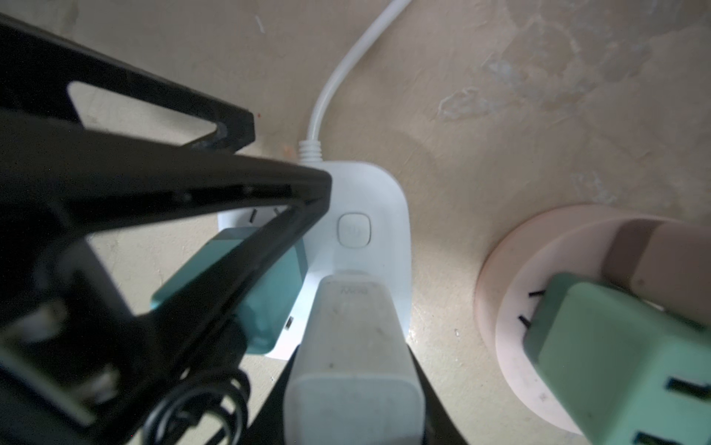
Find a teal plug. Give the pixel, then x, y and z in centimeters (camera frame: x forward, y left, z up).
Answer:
(269, 300), at (8.2, 2.7, -2.5)

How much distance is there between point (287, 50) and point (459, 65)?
91 millimetres

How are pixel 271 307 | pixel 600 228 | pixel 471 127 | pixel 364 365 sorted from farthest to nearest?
pixel 471 127 > pixel 600 228 > pixel 271 307 > pixel 364 365

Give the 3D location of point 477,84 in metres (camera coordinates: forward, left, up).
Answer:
(0.125, -0.063, 0.063)

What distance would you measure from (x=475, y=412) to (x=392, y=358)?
0.14m

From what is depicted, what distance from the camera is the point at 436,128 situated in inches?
5.19

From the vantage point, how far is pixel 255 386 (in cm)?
18.0

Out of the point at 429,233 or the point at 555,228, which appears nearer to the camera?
the point at 555,228

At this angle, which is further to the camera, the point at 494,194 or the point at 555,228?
the point at 494,194

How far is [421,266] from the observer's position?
14.6 centimetres

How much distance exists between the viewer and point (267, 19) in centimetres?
13.5

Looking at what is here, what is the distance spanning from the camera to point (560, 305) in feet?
0.33

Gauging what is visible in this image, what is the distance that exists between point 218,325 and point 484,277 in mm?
128

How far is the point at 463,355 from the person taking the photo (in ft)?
0.50

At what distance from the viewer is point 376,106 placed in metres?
0.13

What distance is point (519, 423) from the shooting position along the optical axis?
6.10 inches

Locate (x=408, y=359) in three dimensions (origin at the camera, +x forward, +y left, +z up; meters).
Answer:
(0.063, -0.014, -0.033)

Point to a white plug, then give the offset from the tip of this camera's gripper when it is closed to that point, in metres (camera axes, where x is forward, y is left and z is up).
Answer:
(349, 338), offset (-0.027, -0.001, 0.020)

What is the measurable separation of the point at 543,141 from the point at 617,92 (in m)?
0.04
